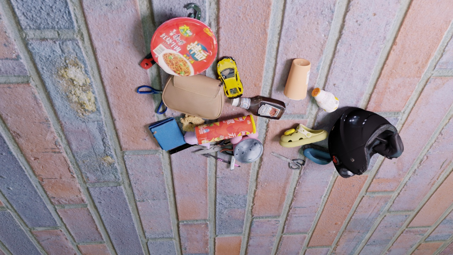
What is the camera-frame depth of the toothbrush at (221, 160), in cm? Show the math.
Opposite edges: (203, 153), (240, 165)
Physical size parallel to the image plane ≈ 16.5 cm
Size in pixels = √((240 − 203)² + (165 − 153)²) = 39 px
Focal length ≈ 320 px
Depth = focal length × physical size ÷ size in pixels = 320 × 16.5 ÷ 39 = 135.4 cm
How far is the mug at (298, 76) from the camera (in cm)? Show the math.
Opposite edges: (303, 58), (293, 99)
Physical size parallel to the image plane ≈ 14.2 cm
Size in pixels = √((303 − 293)² + (99 − 58)²) = 42 px
Depth = focal length × physical size ÷ size in pixels = 320 × 14.2 ÷ 42 = 108.2 cm
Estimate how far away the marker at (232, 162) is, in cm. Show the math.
Opposite edges: (233, 155), (231, 170)
Physical size parallel to the image plane ≈ 6.2 cm
Size in pixels = √((233 − 231)² + (170 − 155)²) = 15 px
Depth = focal length × physical size ÷ size in pixels = 320 × 6.2 ÷ 15 = 132.3 cm
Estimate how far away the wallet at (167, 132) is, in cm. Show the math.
Opposite edges: (159, 120), (173, 148)
Physical size parallel to the image plane ≈ 11.9 cm
Size in pixels = √((173 − 159)² + (148 − 120)²) = 31 px
Depth = focal length × physical size ÷ size in pixels = 320 × 11.9 ÷ 31 = 122.8 cm
